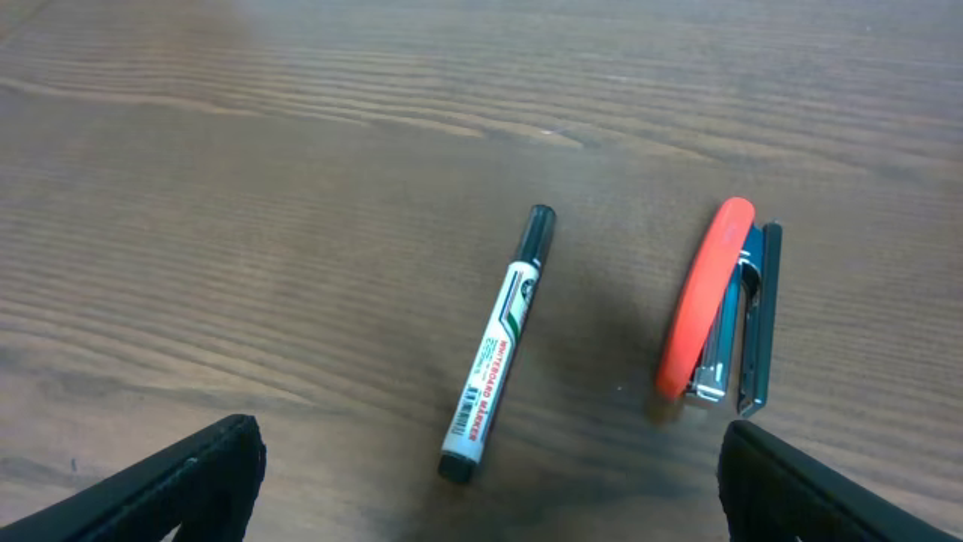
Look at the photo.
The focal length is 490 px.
- sideways offset of the black-and-white marker @ <497, 350> from fingertips (centimetres; count right as positive): 0.6
- left or right from the jaws to the red stapler @ <719, 325>: right
- the red stapler @ <719, 325> along-axis distance ahead of gripper (centimetres): 10.5
- the black-and-white marker @ <497, 350> forward distance from tips along the gripper's axis (centimetres): 10.2
